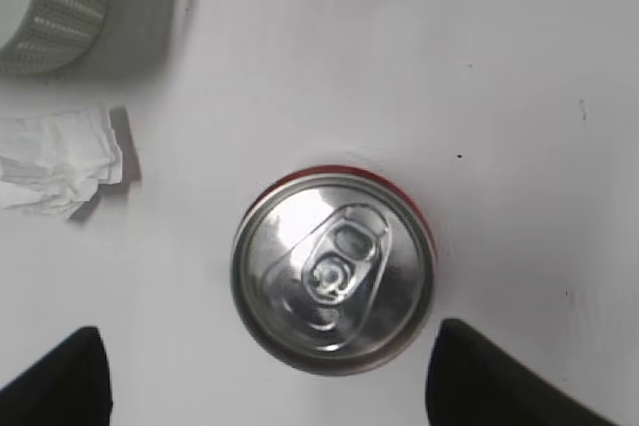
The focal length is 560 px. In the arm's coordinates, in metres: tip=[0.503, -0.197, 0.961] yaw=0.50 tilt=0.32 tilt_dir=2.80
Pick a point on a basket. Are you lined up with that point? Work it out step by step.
Basket: pixel (18, 37)
Where the gripper would land: (296, 321)
Gap right in the picture ≈ -0.113 m
Gap up in the picture ≈ 0.088 m
Picture right, in the arm's axes = (cos(yaw), sin(yaw)) = (cos(0.50), sin(0.50)) = (0.878, 0.479)
Picture up, in the arm's axes = (-sin(yaw), cos(yaw)) = (-0.479, 0.878)
Move = gap right * picture right + gap up * picture up = -0.113 * (0.878, 0.479) + 0.088 * (-0.479, 0.878) = (-0.141, 0.023) m
Goal = tip + move = (0.503, -0.197) + (-0.141, 0.023) = (0.362, -0.174) m
Distance to move = sqrt((-0.141)^2 + 0.023^2) = 0.143 m
Lined up (within 0.02 m)? 0.143 >= 0.02, so no
